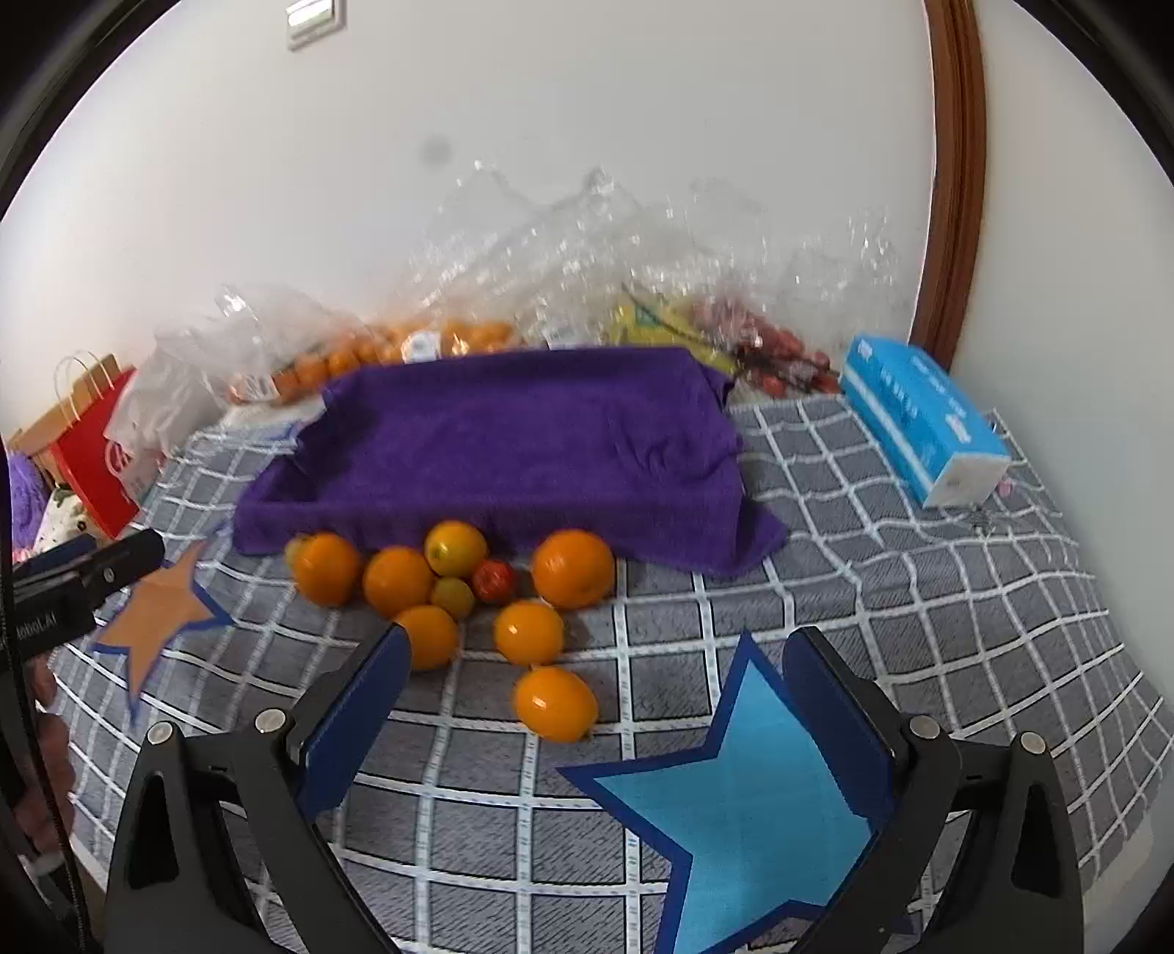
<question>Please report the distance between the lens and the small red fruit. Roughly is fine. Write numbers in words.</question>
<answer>Twenty-three centimetres.</answer>
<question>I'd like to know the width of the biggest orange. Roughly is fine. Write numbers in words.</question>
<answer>Four centimetres.</answer>
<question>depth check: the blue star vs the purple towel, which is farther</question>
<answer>The purple towel.</answer>
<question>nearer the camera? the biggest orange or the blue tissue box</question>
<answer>The biggest orange.</answer>
